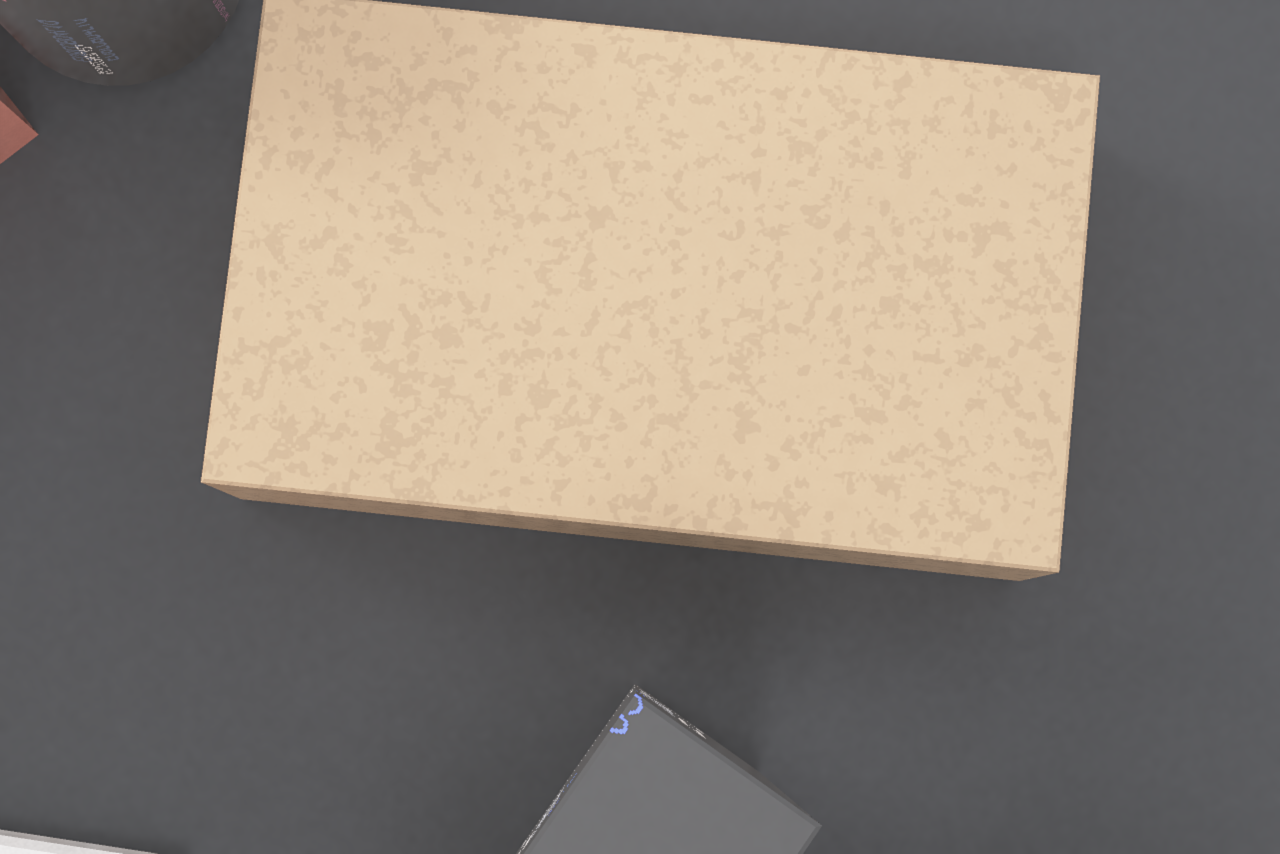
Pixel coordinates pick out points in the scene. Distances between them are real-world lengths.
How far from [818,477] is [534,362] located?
0.067 m

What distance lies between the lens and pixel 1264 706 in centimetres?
49.9

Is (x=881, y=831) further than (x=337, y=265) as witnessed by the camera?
Yes

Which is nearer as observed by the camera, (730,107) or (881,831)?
(730,107)

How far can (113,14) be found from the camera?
46.0 centimetres

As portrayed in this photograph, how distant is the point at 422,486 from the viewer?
17.92 inches

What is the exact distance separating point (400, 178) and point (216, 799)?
0.509 feet

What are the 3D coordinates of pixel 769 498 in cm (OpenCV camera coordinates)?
(2.8, 1.6, 45.5)

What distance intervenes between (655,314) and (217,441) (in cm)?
10.0

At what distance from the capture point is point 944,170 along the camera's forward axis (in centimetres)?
46.4

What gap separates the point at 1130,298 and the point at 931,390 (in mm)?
80

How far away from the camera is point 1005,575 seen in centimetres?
48.5

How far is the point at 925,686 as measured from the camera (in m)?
0.499

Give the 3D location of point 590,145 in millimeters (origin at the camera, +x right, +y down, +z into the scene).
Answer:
(-11, -63, 464)

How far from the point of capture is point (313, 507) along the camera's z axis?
1.651 feet

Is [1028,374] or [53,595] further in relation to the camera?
[53,595]

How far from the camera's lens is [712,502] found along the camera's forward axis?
0.455 meters
